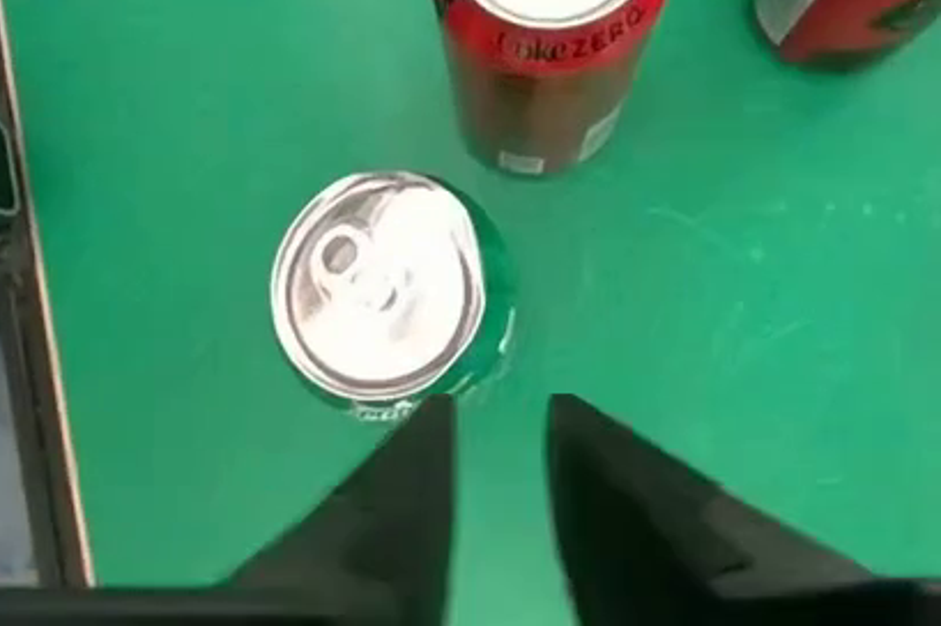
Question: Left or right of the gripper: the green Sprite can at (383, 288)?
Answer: Left.

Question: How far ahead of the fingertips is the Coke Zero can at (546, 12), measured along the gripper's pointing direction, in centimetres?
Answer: 10.1 cm.

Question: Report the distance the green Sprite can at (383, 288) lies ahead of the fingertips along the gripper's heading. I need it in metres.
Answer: 0.071 m.

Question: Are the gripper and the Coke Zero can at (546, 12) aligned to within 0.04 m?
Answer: No.

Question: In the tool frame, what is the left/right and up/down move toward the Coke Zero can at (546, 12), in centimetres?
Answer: Right 1.4 cm; up 5.9 cm.

